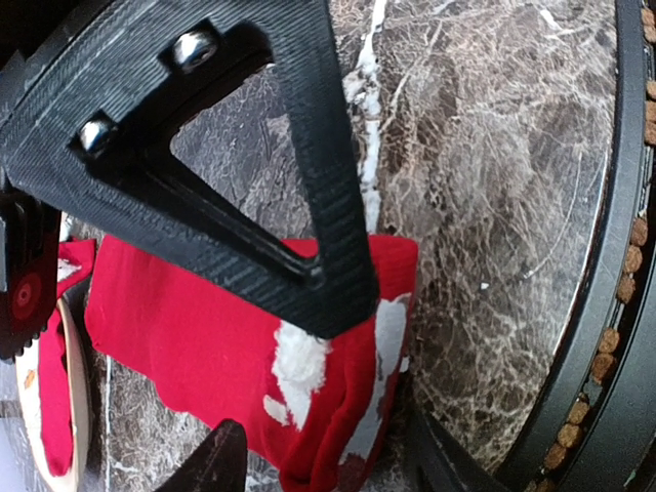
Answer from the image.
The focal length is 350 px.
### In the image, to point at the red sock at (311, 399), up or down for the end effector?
up

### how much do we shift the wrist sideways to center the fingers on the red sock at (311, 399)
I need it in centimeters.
left by 0.4

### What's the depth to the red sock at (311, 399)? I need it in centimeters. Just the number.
8.3

